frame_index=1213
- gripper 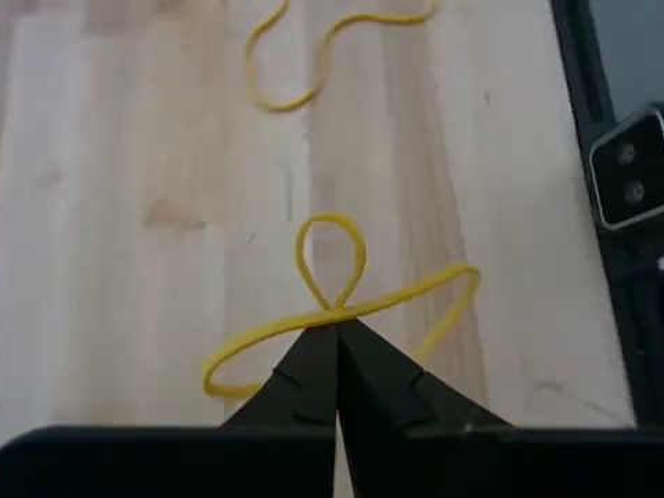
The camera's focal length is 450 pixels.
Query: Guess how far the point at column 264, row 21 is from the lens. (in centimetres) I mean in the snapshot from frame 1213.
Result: 26.1
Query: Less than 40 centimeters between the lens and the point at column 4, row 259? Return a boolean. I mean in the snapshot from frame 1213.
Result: True
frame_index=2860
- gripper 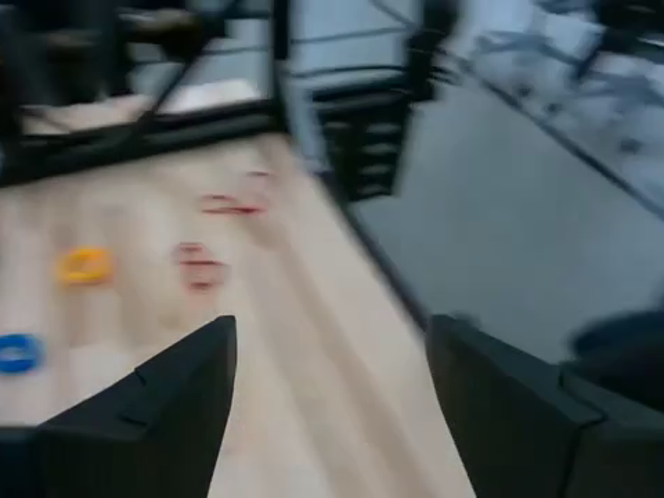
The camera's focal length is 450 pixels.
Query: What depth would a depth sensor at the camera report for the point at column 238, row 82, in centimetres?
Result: 74.8
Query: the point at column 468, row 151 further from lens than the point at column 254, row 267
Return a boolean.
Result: True
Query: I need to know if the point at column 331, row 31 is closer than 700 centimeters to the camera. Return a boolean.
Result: True
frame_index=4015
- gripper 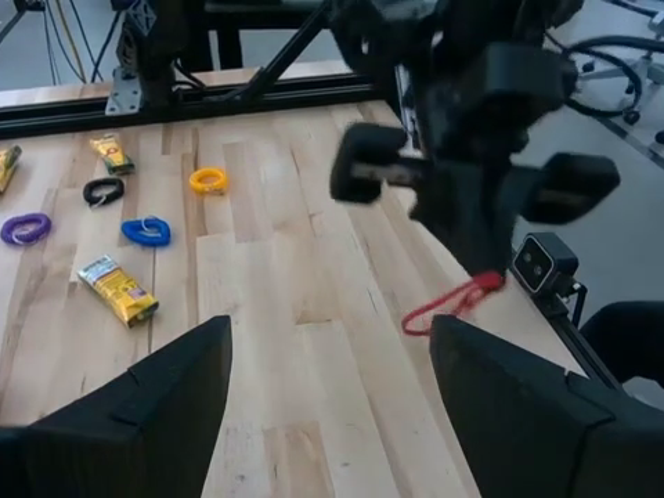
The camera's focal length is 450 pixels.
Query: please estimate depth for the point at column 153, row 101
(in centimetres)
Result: 65.7
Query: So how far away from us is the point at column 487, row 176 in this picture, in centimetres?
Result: 29.4
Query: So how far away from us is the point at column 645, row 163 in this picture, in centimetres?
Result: 221.1
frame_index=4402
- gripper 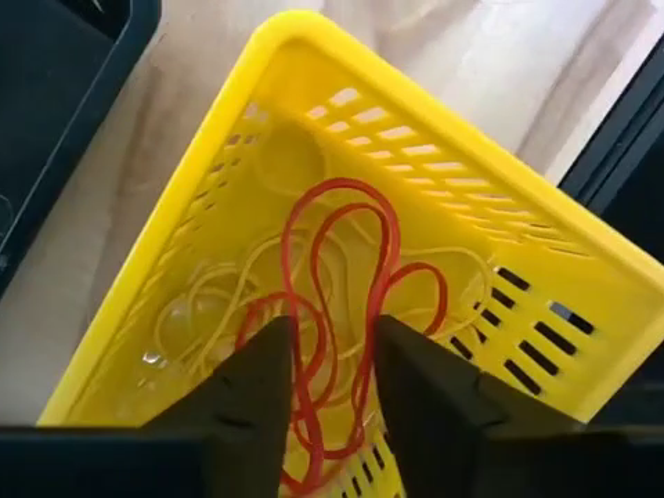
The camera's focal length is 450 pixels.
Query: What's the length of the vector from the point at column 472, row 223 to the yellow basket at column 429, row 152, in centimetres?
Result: 5.2
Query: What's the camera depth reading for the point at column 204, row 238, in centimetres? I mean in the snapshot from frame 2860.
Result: 51.6
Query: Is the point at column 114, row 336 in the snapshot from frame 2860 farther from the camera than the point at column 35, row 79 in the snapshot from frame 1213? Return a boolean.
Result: True
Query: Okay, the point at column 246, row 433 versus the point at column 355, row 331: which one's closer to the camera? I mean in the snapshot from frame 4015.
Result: point at column 246, row 433
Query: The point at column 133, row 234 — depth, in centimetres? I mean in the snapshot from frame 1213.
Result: 23.0
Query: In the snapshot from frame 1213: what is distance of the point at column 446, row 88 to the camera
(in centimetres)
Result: 25.2
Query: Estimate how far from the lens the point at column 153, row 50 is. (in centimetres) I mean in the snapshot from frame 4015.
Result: 59.7
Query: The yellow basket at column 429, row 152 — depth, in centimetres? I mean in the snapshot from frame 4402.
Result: 9.9
